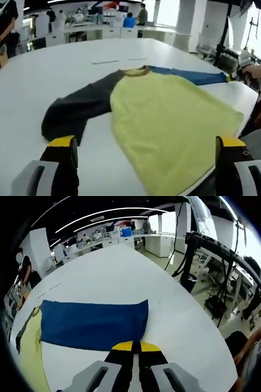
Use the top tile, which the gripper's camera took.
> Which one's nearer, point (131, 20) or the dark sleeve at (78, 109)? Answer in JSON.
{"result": "dark sleeve at (78, 109)"}
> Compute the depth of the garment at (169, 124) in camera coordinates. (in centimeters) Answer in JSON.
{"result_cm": 26.2}
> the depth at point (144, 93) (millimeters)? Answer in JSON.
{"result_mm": 357}
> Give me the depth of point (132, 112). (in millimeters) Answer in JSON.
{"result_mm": 289}
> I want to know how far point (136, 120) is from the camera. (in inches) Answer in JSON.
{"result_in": 10.7}
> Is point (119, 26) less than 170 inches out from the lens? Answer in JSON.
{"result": true}
